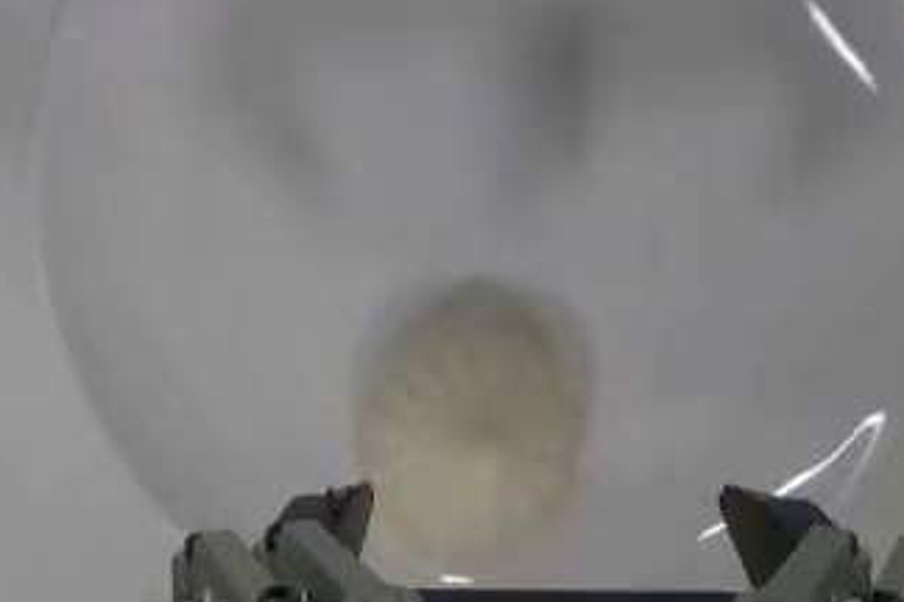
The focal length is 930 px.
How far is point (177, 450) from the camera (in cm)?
31.4
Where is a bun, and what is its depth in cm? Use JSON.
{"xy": [475, 399], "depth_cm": 33.3}
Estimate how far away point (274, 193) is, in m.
0.32
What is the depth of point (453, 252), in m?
0.33
